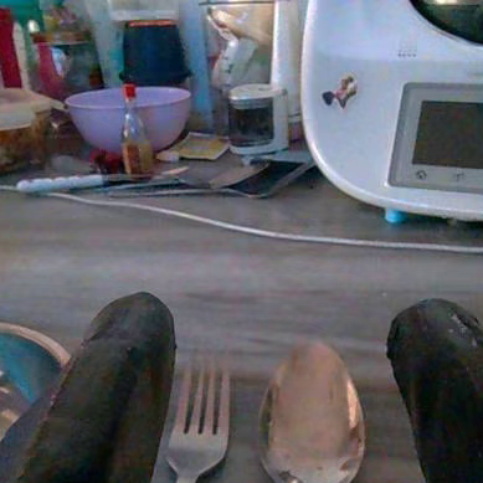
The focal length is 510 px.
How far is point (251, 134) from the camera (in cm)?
55.8
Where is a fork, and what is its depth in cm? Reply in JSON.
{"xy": [200, 433], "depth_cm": 19.9}
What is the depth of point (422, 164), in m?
0.363
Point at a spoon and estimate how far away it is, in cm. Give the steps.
Position in the image: (311, 415)
Edges: (266, 470), (359, 466)
Span in pixels = sqrt((359 - 266)^2 + (470 - 466)^2) = 93 px
Actual span ≈ 3.4 cm
Distance = focal length * actual span / span in pixels = 510 * 3.4 / 93 = 18.6 cm
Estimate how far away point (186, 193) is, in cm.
46.6
